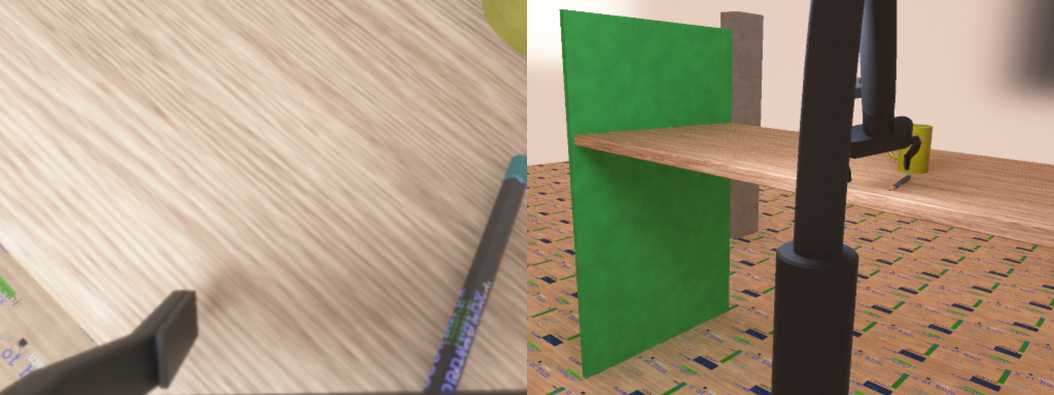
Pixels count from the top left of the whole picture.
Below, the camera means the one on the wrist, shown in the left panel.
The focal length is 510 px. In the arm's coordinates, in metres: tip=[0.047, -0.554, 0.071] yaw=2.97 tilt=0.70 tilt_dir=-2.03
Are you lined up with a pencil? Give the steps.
Pencil: pixel (480, 278)
Where the gripper would land if it went straight down: (345, 329)
Error right in the picture ≈ 0.049 m
Error up in the picture ≈ 0.019 m
Picture right, in the arm's axes = (cos(yaw), sin(yaw)) = (cos(2.97), sin(2.97)) = (-0.985, 0.171)
Picture up, in the arm's axes = (-sin(yaw), cos(yaw)) = (-0.171, -0.985)
Move = error right * picture right + error up * picture up = 0.049 * (-0.985, 0.171) + 0.019 * (-0.171, -0.985) = (-0.052, -0.010) m
New position = tip + move = (0.047, -0.554) + (-0.052, -0.010) = (-0.005, -0.564) m
Distance to move = sqrt((-0.052)^2 + (-0.010)^2) = 0.053 m
Lined up (within 0.02 m)? 0.053 >= 0.02, so no
